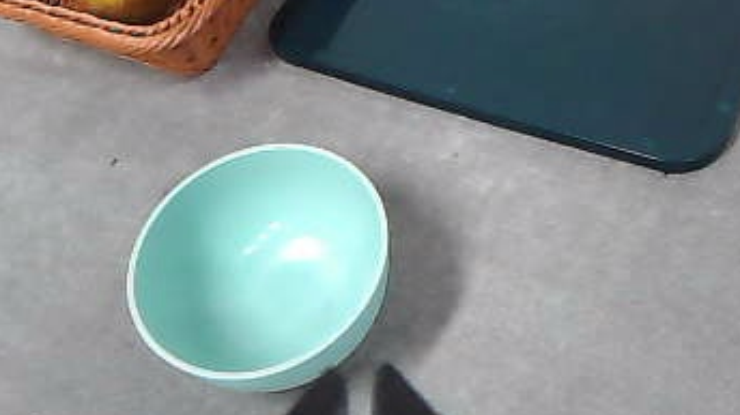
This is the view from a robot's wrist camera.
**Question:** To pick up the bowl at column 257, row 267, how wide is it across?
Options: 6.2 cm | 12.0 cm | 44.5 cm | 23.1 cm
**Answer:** 12.0 cm

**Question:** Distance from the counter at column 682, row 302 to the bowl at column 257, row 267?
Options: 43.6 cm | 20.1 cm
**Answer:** 20.1 cm

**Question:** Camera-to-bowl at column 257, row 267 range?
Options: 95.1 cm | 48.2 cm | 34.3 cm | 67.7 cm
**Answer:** 48.2 cm

